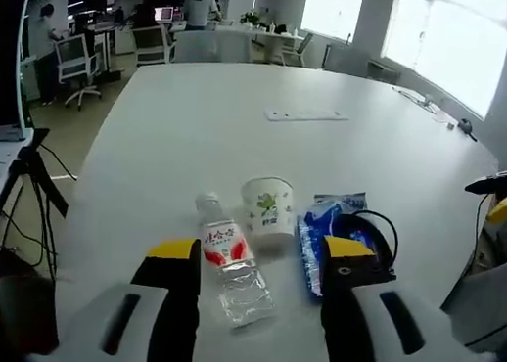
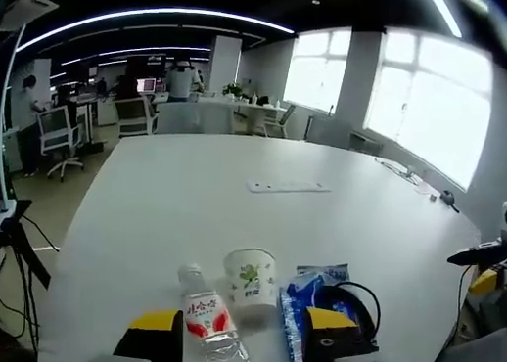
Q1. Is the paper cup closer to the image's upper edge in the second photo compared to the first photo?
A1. no

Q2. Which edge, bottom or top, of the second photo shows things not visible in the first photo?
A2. top

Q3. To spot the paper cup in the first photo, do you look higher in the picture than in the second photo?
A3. yes

